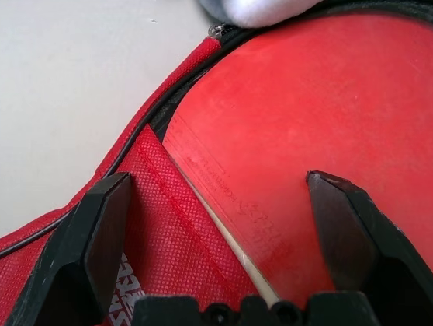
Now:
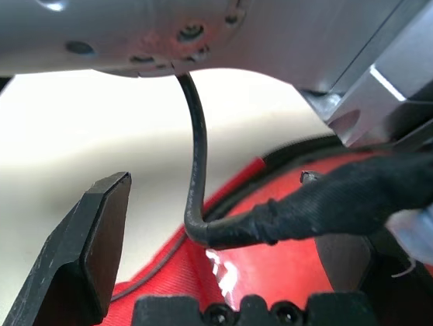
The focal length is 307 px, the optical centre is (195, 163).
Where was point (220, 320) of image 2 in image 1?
on the gripper
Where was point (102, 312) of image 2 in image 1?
on the gripper
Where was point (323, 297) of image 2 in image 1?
on the gripper
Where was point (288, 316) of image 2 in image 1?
on the gripper
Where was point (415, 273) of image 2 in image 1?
on the gripper
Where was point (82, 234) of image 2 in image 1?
on the gripper
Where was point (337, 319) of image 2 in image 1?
on the gripper
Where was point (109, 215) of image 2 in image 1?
on the gripper
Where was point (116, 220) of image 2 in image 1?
on the gripper
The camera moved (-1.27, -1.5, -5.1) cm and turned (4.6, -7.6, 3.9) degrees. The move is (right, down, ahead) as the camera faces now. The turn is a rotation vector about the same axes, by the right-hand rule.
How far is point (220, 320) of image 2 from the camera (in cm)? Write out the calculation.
In image 1: it moves with the camera, so can't triangulate
Estimated depth ≈ 6.4 cm
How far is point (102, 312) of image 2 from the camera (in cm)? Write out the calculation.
In image 1: it moves with the camera, so can't triangulate
Estimated depth ≈ 8.1 cm
